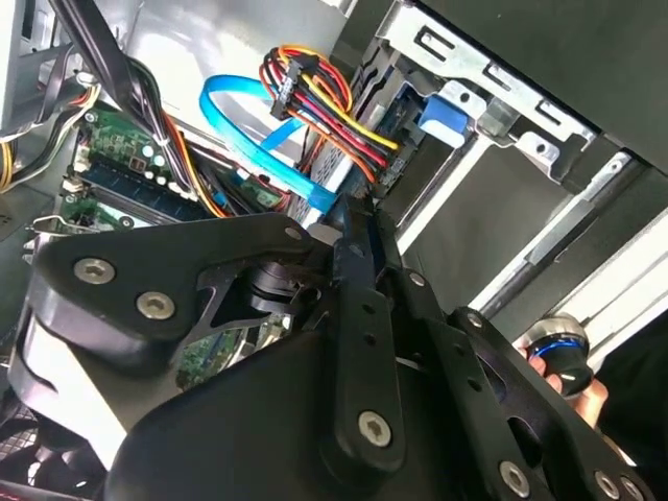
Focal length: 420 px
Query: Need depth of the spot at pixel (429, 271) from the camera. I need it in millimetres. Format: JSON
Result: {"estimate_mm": 272}
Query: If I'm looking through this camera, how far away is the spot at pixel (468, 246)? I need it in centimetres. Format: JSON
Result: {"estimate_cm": 23.6}
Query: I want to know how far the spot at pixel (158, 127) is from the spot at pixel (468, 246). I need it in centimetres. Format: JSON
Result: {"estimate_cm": 18.6}
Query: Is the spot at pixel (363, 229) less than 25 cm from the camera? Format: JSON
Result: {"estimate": true}
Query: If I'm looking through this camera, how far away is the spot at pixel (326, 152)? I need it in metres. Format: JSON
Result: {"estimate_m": 0.209}
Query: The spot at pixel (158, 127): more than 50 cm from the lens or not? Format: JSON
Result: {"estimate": false}
